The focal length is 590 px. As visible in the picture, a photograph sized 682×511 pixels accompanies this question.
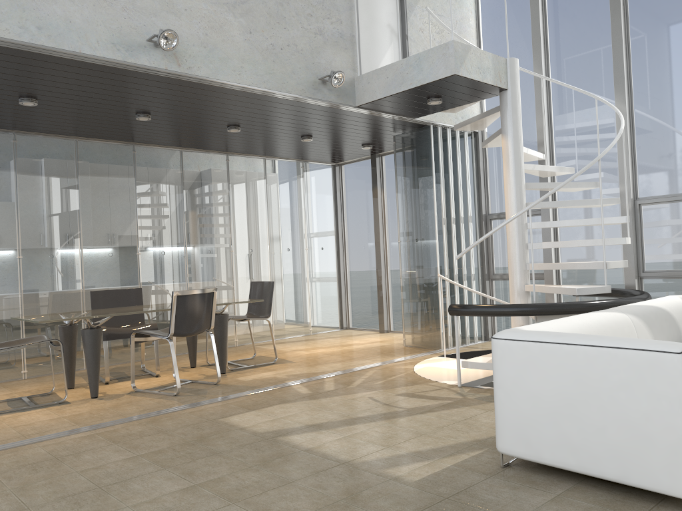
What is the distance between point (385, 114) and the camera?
639cm

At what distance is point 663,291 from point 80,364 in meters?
6.43

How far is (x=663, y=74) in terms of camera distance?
237 inches

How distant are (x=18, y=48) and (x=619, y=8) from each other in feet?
18.7

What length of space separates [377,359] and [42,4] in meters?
4.54

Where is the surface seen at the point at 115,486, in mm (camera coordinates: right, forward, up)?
(-1170, 3065, -1201)

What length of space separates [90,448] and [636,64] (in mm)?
6210

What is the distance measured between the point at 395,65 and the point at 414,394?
10.1 feet

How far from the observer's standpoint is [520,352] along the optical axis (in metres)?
2.91

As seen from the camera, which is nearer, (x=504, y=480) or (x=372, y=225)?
(x=504, y=480)

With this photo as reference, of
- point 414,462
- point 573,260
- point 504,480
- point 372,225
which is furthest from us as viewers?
point 372,225

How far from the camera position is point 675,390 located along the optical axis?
7.86 ft

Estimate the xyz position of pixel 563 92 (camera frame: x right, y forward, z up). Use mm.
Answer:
(2566, 6802, 1875)

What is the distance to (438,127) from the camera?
23.2 feet

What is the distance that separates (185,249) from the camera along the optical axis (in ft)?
25.5

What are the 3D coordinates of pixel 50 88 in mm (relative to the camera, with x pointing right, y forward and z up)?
(-2465, 5008, 1415)

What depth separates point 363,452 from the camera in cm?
341

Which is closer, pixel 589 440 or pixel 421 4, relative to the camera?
pixel 589 440

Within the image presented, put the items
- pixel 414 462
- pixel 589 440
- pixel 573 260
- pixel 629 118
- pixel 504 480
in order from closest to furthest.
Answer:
pixel 589 440
pixel 504 480
pixel 414 462
pixel 629 118
pixel 573 260

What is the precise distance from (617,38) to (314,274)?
5.14 m

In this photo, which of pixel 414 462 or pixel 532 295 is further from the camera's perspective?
pixel 532 295

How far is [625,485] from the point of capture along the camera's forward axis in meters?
2.76

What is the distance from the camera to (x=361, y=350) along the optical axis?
7.25 meters
